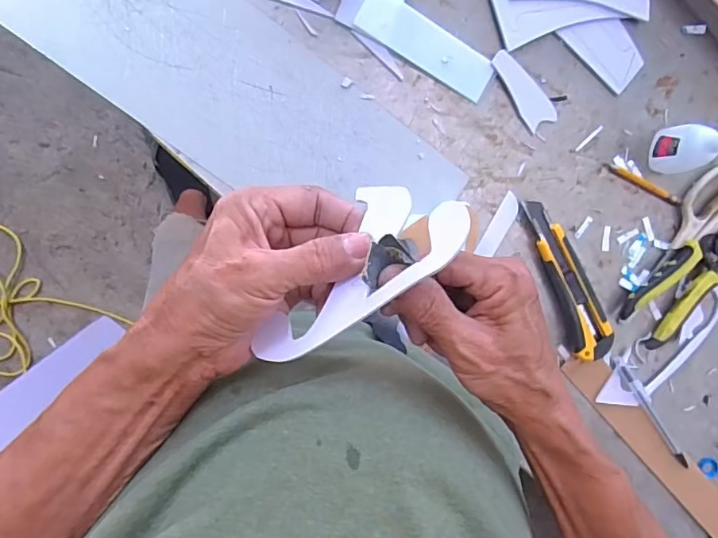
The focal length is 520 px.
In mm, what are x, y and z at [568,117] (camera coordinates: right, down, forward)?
(201, -146, 493)

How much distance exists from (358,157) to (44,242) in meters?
0.98

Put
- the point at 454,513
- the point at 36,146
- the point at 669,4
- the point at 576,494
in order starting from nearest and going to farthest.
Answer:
the point at 454,513
the point at 576,494
the point at 669,4
the point at 36,146

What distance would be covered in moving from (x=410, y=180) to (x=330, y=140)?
81 mm

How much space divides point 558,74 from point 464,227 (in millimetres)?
308

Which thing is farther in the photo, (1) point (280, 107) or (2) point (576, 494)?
(1) point (280, 107)

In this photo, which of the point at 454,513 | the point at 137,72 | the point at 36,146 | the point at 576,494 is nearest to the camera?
the point at 454,513

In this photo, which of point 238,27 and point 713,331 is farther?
point 713,331

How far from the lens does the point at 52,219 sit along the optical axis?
116.3 centimetres

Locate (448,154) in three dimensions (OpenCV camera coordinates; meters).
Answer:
(0.084, -0.107, 0.483)

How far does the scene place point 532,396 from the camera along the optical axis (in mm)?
280

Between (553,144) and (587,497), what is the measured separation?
32.5 cm

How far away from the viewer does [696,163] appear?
46.0cm

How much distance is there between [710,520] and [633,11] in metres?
0.54

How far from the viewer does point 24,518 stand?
0.26 metres

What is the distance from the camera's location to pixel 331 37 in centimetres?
45.9

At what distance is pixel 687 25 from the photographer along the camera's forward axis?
50.1 cm

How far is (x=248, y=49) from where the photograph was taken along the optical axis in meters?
0.45

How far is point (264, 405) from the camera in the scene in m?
0.27

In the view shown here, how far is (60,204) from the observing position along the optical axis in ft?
3.80

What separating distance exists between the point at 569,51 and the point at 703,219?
214 millimetres

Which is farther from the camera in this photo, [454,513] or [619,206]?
[619,206]

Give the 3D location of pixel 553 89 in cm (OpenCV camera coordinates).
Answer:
(18.6, -17.2, 49.1)
